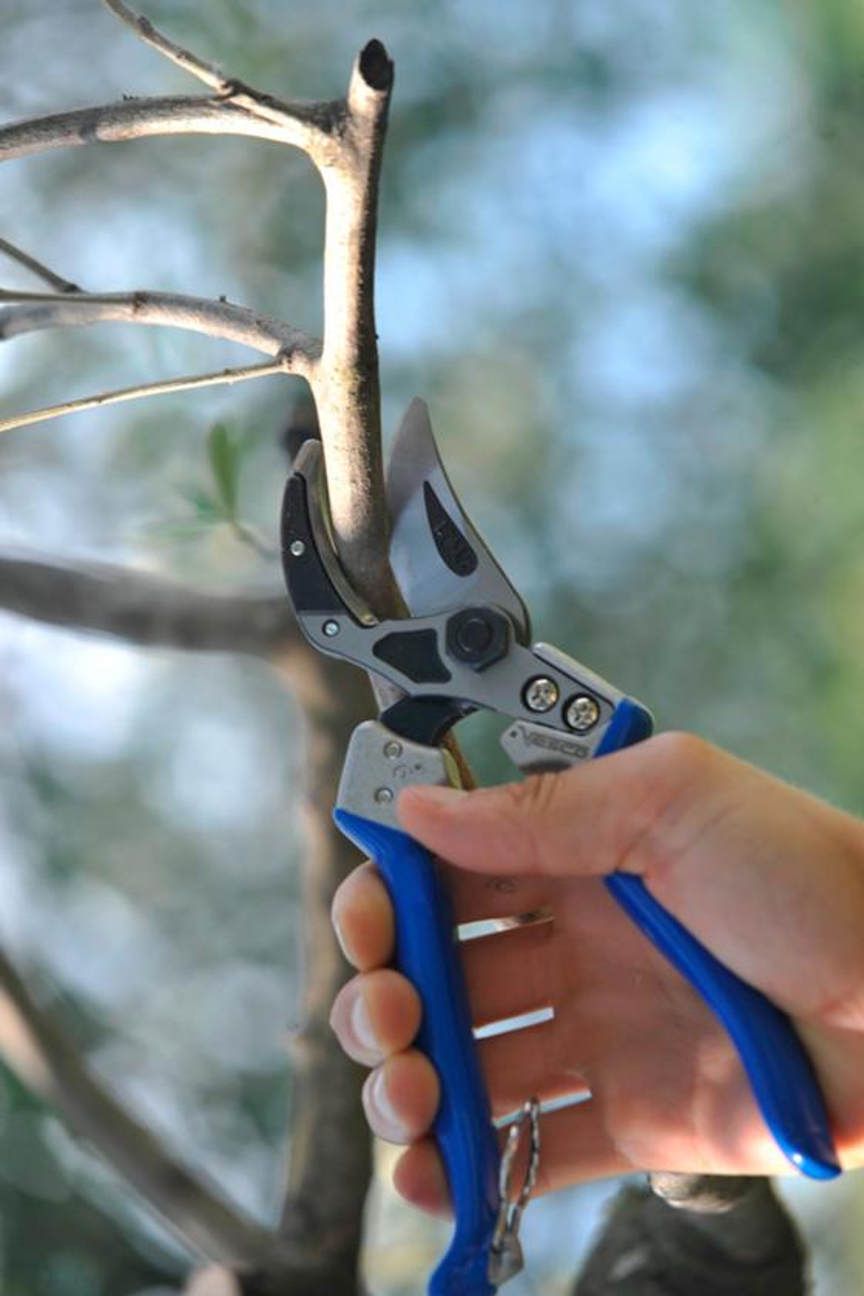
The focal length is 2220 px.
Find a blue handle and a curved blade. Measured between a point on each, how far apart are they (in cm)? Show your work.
Blue handle: pixel (735, 1006), depth ~ 46.8 cm
Curved blade: pixel (440, 534), depth ~ 49.5 cm
Gap in the image plane ~ 11.8 cm
Depth gap = 49.5 - 46.8 = 2.7 cm
Distance = sqrt(gap in the image plane**2 + depth gap**2) = sqrt(11.8**2 + 2.7**2) = 12.1 cm
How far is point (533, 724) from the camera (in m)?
0.484
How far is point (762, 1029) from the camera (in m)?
0.467
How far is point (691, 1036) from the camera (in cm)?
53.9
